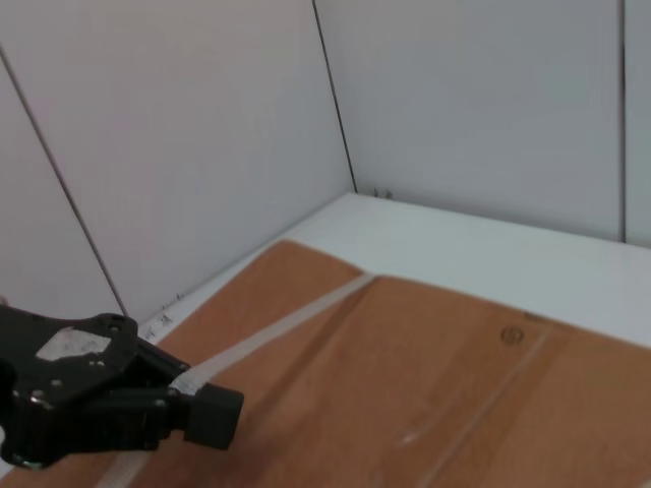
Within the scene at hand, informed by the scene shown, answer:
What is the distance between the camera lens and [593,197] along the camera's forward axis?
2.254ft

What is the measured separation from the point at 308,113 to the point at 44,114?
376 mm

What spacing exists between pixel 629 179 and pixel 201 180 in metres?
0.512

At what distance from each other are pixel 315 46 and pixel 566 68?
383 millimetres

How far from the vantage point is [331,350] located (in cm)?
59.6

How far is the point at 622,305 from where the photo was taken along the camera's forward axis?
59.1 cm

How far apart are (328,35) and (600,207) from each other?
17.50 inches

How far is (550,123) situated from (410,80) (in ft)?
0.667

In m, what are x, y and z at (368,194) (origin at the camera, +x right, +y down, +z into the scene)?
(0.059, -0.083, 0.999)

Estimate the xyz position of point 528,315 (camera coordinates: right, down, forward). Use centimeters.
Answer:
(18.7, 6.7, 59.0)

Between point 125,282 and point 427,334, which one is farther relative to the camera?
point 125,282

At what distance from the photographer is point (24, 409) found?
319 mm

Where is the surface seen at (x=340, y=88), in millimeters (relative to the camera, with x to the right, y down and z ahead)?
(12, -234, 923)

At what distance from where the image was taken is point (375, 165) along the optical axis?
949mm

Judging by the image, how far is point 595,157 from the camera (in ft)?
2.167

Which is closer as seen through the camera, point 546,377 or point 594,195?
point 546,377

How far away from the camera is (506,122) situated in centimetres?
72.5

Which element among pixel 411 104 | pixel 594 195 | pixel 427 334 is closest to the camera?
pixel 427 334

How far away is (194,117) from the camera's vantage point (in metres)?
0.790

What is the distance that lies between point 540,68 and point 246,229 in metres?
0.448

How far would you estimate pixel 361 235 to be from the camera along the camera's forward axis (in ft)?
2.832

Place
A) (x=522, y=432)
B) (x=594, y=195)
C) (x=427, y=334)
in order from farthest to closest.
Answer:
(x=594, y=195)
(x=427, y=334)
(x=522, y=432)

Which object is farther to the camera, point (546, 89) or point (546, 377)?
point (546, 89)
